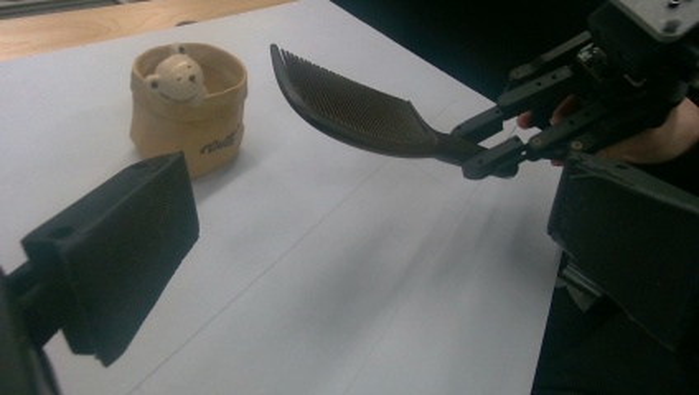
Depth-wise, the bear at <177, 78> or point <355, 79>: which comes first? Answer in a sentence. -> In the comparison between the bear at <177, 78> and point <355, 79>, the closer to the camera is the bear at <177, 78>.
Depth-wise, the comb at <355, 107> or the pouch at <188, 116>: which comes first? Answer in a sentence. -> In the comparison between the comb at <355, 107> and the pouch at <188, 116>, the closer to the camera is the comb.
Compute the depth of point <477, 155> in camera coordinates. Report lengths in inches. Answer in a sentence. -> Along the camera's viewing axis, point <477, 155> is 9.4in out.
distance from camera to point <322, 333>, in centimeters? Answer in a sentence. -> The estimated depth of point <322, 333> from the camera is 24.0cm.
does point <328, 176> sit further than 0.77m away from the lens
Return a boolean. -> False
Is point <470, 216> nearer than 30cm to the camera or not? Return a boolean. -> False
